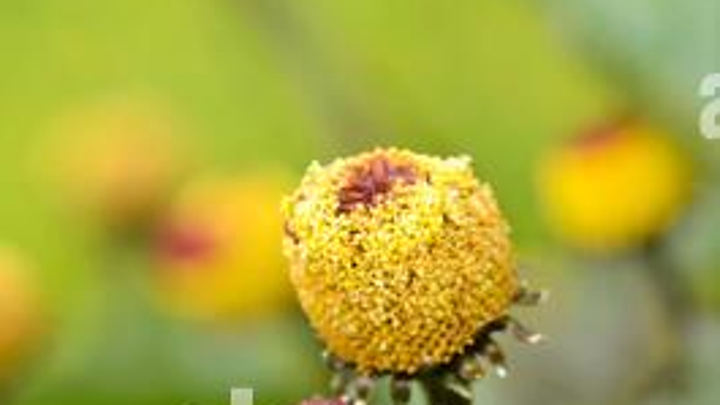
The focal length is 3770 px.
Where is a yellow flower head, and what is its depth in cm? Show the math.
Location: (398, 259)
Edges: (300, 188), (493, 322)
Span in the image = sqrt((493 - 300)^2 + (322 - 188)^2) = 235 px
Actual span ≈ 1.6 cm
Depth = focal length * actual span / span in the image = 3770 * 1.6 / 235 = 25.7 cm
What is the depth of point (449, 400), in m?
0.266
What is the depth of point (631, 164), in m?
0.381
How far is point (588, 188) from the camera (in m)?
0.378
